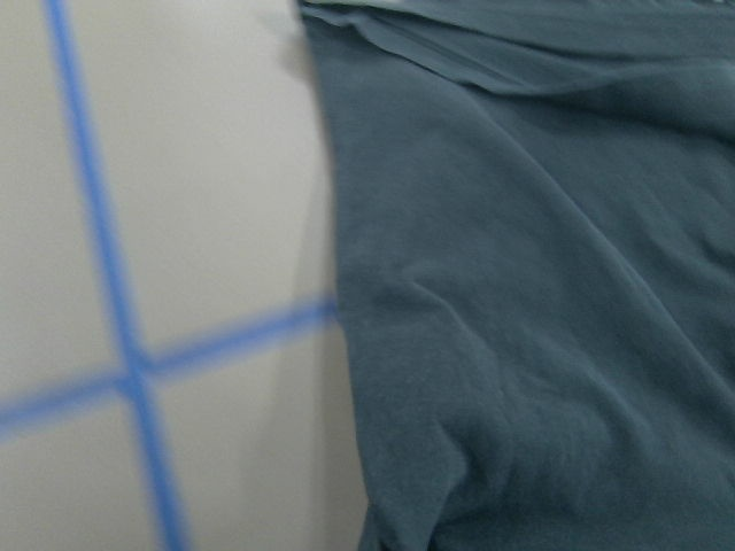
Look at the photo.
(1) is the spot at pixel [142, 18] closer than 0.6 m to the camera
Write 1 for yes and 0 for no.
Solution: 1
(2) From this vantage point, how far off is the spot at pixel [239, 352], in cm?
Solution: 21.4 cm
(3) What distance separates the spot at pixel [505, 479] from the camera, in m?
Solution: 0.193 m
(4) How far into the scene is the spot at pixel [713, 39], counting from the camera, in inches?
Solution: 12.2 in
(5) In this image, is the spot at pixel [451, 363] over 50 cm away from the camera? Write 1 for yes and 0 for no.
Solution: 0
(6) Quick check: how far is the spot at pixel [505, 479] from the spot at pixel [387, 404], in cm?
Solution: 5.0 cm
